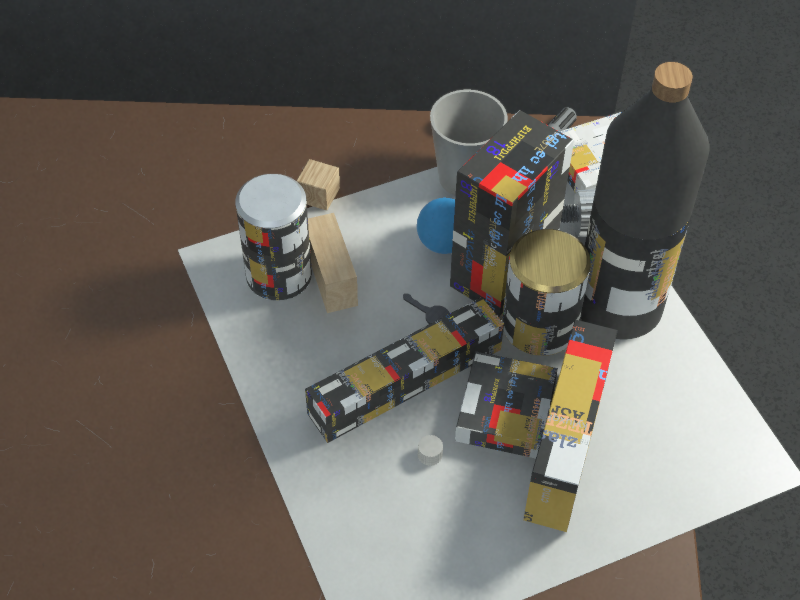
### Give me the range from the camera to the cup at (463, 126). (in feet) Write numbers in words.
five feet

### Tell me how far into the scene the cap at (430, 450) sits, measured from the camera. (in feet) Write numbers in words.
four feet

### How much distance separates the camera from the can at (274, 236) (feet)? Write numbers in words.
four feet

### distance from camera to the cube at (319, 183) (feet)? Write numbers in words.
four feet

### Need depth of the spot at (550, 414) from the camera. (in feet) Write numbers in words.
four feet

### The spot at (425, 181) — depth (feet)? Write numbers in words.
five feet

